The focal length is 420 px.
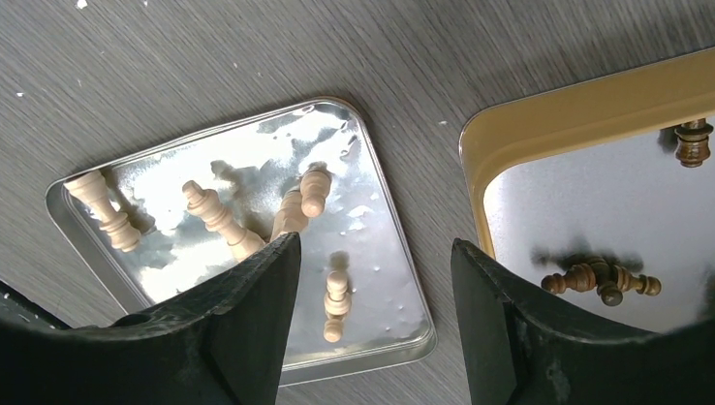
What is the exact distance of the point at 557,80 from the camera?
191mm

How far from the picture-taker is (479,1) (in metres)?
0.177

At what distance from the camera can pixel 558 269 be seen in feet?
0.806

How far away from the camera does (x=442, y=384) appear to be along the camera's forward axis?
30.9 cm

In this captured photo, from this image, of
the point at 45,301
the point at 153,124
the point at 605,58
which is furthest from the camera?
the point at 45,301

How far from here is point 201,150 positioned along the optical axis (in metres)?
0.223

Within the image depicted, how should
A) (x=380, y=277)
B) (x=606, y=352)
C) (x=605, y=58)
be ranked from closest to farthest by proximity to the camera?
(x=606, y=352) → (x=605, y=58) → (x=380, y=277)

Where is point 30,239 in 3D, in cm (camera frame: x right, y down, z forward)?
(-20.0, 2.3, 26.6)

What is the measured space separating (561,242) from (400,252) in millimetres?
94

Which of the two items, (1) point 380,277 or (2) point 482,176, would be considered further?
(1) point 380,277

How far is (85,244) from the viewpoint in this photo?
0.264m

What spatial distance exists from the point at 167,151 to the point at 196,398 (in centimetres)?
18.2

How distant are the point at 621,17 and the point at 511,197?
0.098 meters

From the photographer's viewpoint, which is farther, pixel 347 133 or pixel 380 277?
pixel 380 277

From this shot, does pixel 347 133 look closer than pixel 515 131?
No

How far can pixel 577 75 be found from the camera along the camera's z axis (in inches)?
7.45

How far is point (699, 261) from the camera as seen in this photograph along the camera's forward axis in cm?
23.5

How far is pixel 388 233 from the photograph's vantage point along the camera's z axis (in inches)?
9.48

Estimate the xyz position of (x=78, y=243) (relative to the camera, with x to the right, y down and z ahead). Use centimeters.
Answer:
(-17.0, 2.5, 26.4)

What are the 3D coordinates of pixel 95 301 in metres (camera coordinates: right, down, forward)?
(-0.176, 0.067, 0.290)

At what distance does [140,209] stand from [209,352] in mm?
198

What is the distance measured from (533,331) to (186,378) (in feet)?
0.184

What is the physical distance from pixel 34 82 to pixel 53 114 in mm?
17
